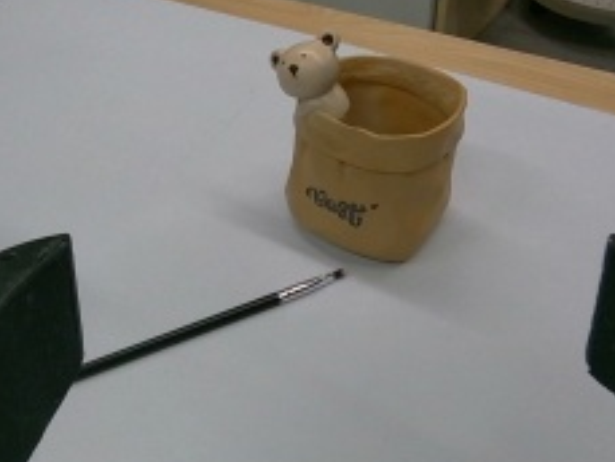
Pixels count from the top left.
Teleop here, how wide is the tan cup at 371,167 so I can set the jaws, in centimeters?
7.1 cm wide.
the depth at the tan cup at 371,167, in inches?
Roughly 10.0 in from the viewpoint.
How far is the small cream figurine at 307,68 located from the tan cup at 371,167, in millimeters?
50 mm or so.
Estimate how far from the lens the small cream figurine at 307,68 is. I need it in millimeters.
246 mm from the camera.
